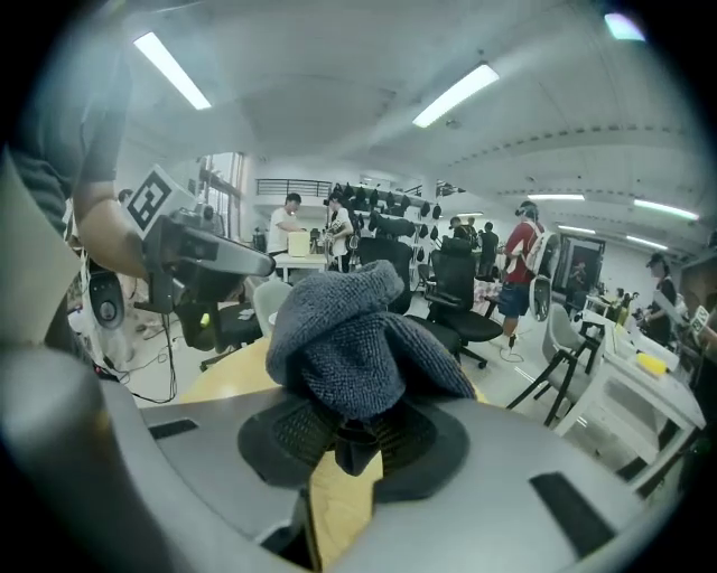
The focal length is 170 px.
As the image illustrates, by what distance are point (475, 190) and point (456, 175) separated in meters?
1.00

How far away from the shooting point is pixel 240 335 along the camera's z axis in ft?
2.91

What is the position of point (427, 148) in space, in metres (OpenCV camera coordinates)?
(1.303, -2.744, 2.529)

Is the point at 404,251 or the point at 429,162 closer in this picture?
the point at 404,251

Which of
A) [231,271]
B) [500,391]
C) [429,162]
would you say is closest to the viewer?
[231,271]

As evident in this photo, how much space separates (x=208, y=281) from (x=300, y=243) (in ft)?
5.80

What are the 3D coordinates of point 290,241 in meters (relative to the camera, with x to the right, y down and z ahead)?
(-0.753, -0.568, 1.766)

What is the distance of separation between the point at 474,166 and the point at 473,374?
3.65 meters

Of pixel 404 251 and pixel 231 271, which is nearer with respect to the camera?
pixel 231 271

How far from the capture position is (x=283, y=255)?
1910mm

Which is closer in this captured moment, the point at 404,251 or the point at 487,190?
the point at 404,251

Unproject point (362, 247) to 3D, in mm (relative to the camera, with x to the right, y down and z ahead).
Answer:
(22, -270, 1011)

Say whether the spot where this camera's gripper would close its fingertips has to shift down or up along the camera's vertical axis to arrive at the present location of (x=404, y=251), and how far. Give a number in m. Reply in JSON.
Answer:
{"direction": "up", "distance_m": 0.376}

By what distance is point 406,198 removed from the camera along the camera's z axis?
2611 millimetres

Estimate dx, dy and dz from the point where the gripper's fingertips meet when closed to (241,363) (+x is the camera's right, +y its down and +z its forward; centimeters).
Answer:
(-25.8, 10.7, 21.7)

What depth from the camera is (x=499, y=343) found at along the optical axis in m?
1.72

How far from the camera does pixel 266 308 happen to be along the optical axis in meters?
0.70

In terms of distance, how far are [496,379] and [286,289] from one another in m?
1.86

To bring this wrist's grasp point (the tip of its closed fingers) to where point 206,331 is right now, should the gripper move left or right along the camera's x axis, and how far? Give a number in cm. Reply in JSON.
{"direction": "left", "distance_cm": 100.8}

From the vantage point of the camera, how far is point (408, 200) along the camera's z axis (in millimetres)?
2628

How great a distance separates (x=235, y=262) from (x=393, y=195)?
9.804ft

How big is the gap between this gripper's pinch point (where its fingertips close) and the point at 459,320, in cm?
142.6

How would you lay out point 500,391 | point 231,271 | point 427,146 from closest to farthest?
point 231,271 < point 500,391 < point 427,146

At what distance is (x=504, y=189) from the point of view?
325.3 centimetres

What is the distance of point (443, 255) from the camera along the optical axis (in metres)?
1.52

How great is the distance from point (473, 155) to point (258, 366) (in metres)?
4.20

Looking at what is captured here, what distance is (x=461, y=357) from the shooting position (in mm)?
1520
